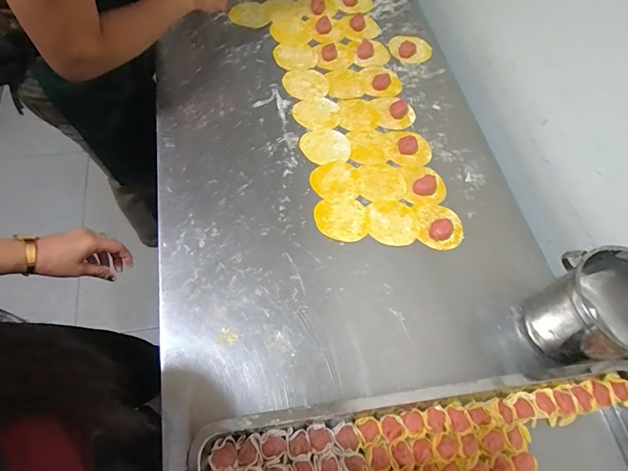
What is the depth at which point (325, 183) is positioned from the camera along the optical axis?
0.660 m

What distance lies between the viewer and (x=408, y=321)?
575mm

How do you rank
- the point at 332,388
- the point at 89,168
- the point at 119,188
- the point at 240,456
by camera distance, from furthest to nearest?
the point at 89,168 > the point at 119,188 > the point at 332,388 > the point at 240,456

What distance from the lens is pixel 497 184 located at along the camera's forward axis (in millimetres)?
690

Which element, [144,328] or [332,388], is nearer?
[332,388]

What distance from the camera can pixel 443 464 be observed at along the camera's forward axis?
47.3 cm

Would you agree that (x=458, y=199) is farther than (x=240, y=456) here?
Yes

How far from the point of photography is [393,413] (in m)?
0.494

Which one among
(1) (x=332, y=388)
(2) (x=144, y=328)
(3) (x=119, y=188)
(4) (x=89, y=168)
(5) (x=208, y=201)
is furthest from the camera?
(4) (x=89, y=168)

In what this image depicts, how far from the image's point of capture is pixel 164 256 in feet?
1.888

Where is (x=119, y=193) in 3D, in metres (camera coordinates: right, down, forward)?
(-0.533, -0.115, 1.033)

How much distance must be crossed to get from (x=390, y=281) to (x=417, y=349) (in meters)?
0.104

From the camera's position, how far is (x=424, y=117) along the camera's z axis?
0.767m

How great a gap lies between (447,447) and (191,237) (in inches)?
17.62

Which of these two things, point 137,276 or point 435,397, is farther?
point 137,276

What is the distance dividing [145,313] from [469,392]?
109.2 centimetres

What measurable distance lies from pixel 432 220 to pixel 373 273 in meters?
0.142

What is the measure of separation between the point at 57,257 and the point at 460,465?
0.551m

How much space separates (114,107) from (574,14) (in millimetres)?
833

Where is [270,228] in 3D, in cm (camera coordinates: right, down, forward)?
(-7.0, -1.2, 61.6)

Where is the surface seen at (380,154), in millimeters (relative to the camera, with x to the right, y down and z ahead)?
(116, -144, 701)

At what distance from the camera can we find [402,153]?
708 mm

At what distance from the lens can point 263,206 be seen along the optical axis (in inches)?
24.91
